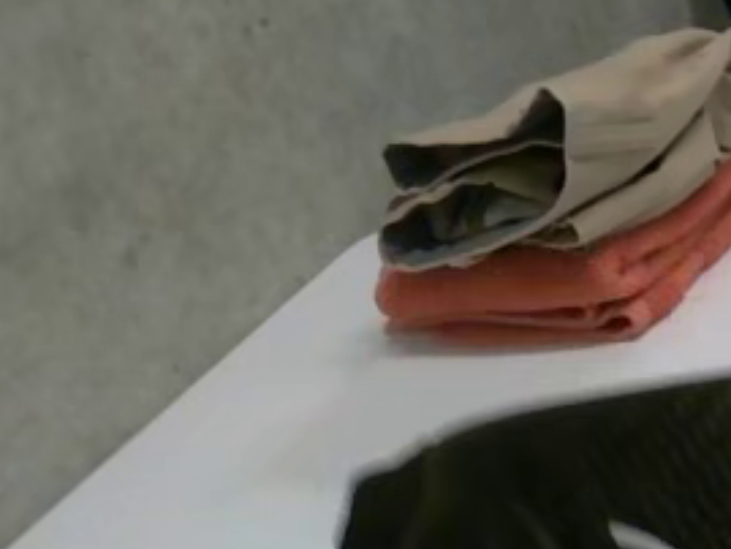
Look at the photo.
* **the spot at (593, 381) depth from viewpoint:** 53.6 centimetres
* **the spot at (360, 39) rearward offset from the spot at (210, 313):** 16.8 centimetres
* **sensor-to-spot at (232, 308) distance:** 85.8 centimetres
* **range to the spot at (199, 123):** 85.3 centimetres
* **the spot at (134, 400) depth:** 78.1 centimetres
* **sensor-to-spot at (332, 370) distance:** 70.8 centimetres
